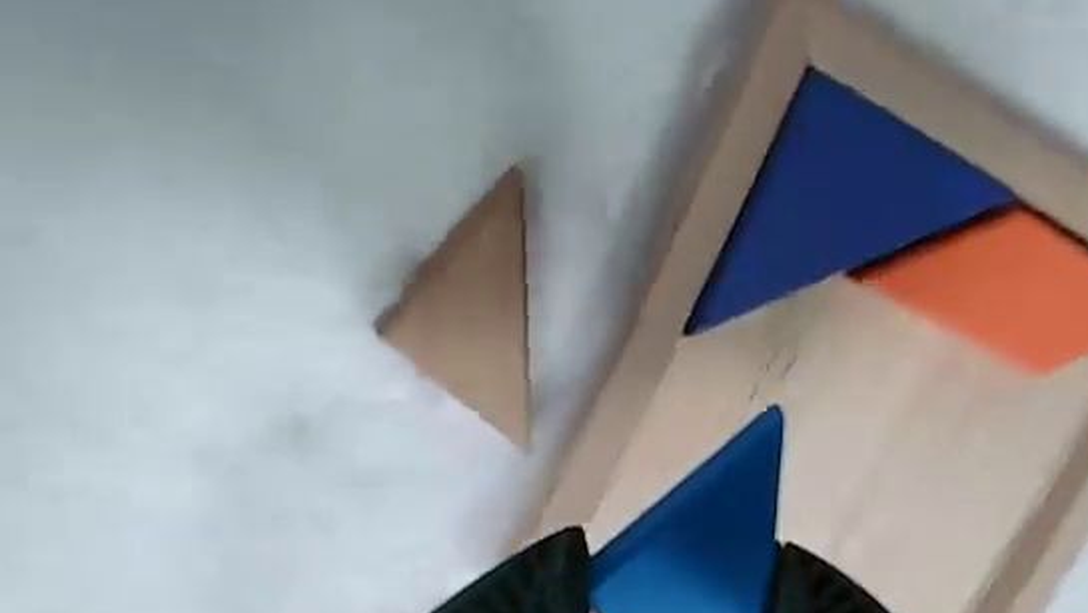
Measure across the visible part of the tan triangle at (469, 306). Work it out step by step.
True span: about 2.3 cm
Opposite edges: (387, 308), (525, 305)
Span in the image = sqrt((525 - 387)^2 + (308 - 305)^2) = 138 px
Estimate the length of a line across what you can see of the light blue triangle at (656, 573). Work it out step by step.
True span: about 2.5 cm
Opposite edges: (591, 568), (772, 582)
Span in the image = sqrt((772 - 591)^2 + (582 - 568)^2) = 182 px
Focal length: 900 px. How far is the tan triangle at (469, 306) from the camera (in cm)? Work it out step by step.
Depth = focal length * true span / span in the image = 900 * 2.3 / 138 = 15.0 cm
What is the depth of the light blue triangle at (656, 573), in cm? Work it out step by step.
Depth = focal length * true span / span in the image = 900 * 2.5 / 182 = 12.4 cm
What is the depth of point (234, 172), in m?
0.138
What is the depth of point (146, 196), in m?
0.134
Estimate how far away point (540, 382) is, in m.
0.167
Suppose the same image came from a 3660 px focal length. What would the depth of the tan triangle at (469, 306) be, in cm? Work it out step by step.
Depth = focal length * true span / span in the image = 3660 * 2.3 / 138 = 61.0 cm
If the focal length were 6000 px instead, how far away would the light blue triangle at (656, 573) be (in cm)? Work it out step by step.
Depth = focal length * true span / span in the image = 6000 * 2.5 / 182 = 82.4 cm
